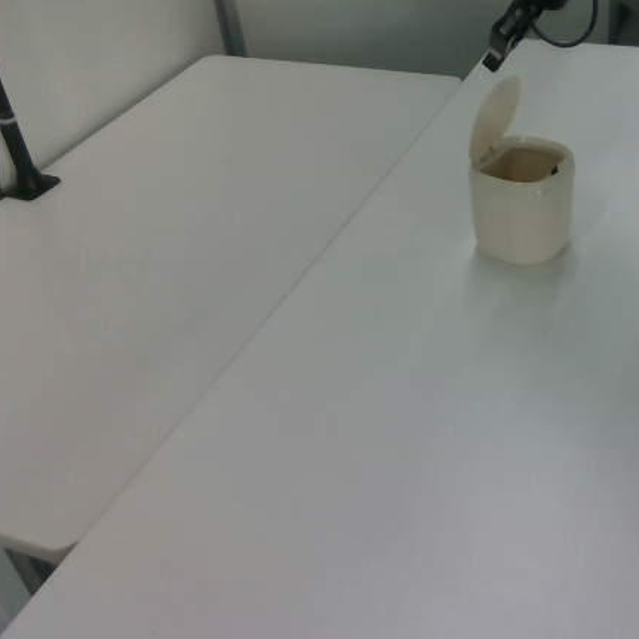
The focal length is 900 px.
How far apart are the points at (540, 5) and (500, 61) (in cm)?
11.8
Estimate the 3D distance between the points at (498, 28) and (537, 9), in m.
0.069
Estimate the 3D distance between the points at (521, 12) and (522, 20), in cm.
0.9
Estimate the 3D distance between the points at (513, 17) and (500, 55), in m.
0.080
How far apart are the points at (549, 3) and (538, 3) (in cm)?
1.2
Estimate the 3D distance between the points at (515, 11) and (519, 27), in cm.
2.6
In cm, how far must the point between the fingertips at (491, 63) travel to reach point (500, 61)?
2.1
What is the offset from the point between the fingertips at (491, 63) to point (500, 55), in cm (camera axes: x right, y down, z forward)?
1.0, -0.2, -3.0
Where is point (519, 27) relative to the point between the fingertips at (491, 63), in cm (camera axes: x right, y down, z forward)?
3.0, -2.4, -8.3
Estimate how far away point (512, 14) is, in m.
1.093
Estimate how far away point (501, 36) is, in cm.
109.7
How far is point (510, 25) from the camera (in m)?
1.092
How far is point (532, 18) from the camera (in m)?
1.109
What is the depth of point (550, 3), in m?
1.076
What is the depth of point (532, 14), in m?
1.109
